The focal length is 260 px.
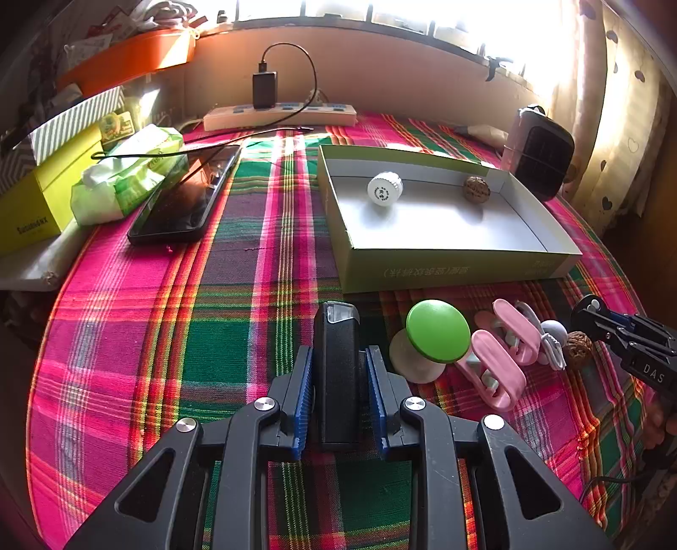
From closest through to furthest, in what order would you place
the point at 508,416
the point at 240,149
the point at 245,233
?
the point at 508,416
the point at 245,233
the point at 240,149

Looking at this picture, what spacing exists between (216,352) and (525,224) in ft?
1.078

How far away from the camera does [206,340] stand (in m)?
0.127

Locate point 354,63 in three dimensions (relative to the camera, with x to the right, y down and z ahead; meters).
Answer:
(0.035, -0.471, 0.397)

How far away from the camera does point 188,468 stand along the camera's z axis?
0.046 meters

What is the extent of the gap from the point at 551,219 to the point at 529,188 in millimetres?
124

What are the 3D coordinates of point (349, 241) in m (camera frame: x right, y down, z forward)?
(0.006, -0.023, 0.128)

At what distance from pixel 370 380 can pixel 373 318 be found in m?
0.057

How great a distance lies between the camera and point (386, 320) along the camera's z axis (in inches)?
5.80

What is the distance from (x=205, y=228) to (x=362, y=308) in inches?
5.12

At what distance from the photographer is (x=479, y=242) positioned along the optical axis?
0.205 m

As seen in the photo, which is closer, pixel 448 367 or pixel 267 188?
pixel 448 367

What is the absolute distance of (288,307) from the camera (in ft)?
0.480

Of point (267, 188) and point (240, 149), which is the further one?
point (240, 149)

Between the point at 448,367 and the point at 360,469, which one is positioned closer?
the point at 360,469

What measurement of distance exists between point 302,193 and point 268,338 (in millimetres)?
140

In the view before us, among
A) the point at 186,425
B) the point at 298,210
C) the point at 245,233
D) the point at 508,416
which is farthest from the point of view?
the point at 298,210

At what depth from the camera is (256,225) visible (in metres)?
0.189

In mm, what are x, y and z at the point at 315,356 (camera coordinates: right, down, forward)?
(-10, 29, 107)

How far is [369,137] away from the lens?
339mm

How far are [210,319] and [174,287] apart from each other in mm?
40

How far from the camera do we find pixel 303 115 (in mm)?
347

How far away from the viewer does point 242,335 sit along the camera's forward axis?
132 millimetres
